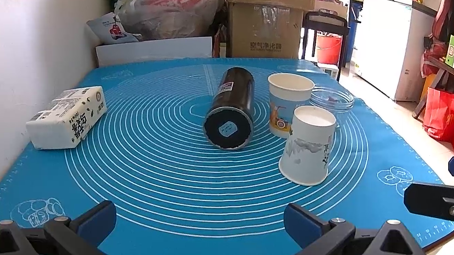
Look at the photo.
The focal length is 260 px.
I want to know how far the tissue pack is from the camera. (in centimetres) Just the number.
33.2
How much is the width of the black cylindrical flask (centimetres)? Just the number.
6.0
